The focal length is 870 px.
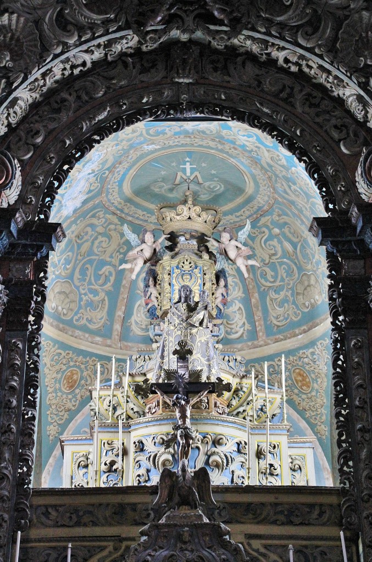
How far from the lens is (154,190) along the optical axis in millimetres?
12070

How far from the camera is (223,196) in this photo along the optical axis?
12.1m

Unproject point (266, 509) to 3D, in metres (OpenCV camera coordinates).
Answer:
(0.67, 1.91, 7.28)

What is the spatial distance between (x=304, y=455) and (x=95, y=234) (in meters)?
4.13

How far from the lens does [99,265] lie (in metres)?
12.2

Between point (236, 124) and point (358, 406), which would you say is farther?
point (236, 124)

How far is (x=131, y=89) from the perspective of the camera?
8742 millimetres

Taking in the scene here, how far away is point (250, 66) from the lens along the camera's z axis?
8766mm

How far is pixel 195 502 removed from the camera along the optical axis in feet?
22.7

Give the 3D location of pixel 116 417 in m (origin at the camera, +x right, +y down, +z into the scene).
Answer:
(-0.84, 1.64, 10.45)

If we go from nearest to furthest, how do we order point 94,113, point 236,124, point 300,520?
point 300,520
point 94,113
point 236,124

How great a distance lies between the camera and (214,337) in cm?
1045

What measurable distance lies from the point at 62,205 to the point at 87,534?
488cm

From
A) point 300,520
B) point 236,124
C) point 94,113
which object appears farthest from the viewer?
point 236,124

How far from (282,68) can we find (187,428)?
3.76 meters

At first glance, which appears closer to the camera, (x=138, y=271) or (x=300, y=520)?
(x=300, y=520)

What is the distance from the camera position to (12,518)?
6.93m

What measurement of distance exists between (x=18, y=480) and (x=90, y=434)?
3.22 meters

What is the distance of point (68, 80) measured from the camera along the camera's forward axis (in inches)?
339

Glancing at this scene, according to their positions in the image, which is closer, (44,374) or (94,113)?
(94,113)

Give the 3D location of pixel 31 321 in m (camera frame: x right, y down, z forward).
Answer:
(-1.39, 0.37, 7.83)

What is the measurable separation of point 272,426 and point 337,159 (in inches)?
134

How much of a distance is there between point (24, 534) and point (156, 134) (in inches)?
220
